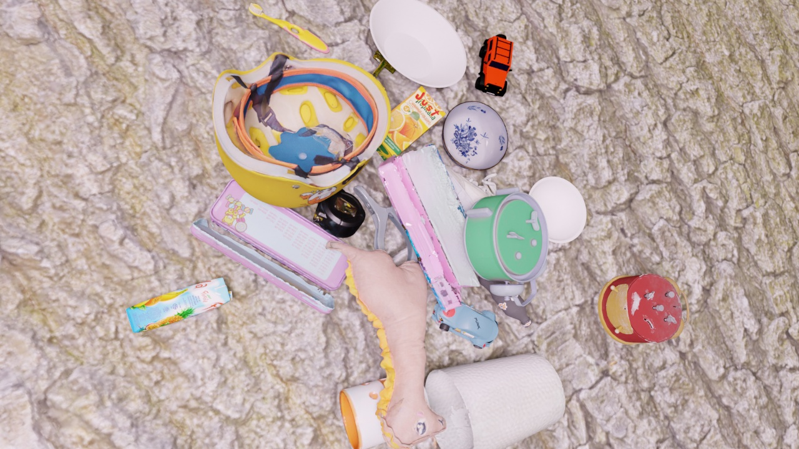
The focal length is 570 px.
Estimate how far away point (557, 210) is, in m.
0.920
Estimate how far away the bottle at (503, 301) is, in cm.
89.2
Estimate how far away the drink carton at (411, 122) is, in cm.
89.4
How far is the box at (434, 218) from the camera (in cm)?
81.6
